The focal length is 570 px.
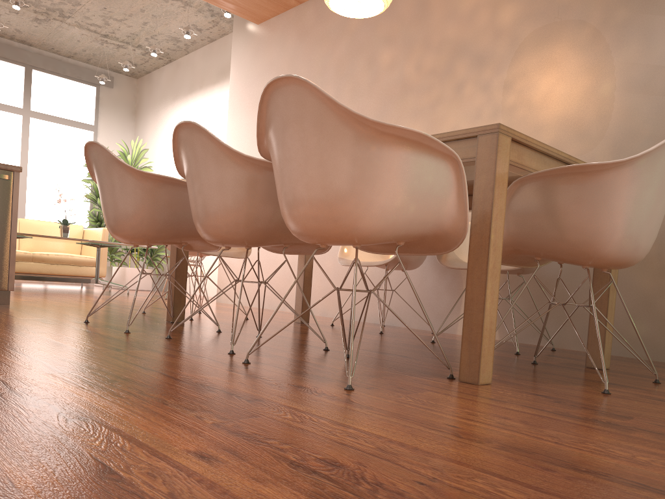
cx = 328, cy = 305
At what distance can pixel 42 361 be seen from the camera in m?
1.67

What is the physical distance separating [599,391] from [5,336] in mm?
2108

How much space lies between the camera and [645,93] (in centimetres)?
305

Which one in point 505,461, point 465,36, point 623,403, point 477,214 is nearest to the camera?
point 505,461

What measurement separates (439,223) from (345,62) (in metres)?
3.45

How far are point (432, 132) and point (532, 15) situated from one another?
0.94 metres

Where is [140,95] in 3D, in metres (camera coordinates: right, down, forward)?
(-3.04, -3.39, 9.28)

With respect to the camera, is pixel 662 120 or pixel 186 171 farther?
pixel 662 120

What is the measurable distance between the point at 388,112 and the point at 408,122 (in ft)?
0.80

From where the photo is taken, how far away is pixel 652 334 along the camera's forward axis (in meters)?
3.00

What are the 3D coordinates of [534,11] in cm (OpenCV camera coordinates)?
(127, -181, 353)

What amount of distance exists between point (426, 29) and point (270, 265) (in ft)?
7.95

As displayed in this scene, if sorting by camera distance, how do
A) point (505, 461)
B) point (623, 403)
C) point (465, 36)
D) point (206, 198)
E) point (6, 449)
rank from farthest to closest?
point (465, 36) → point (206, 198) → point (623, 403) → point (505, 461) → point (6, 449)

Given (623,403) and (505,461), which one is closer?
(505,461)

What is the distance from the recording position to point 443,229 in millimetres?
1822

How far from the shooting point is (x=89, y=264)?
23.8ft

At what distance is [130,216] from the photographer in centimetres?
264

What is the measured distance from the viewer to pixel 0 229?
365 cm

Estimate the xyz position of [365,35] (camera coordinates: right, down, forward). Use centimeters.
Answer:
(30, -216, 459)

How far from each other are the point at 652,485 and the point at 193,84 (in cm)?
825

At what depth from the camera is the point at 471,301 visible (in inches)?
71.4

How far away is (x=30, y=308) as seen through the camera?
357 centimetres

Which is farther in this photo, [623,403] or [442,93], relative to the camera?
[442,93]
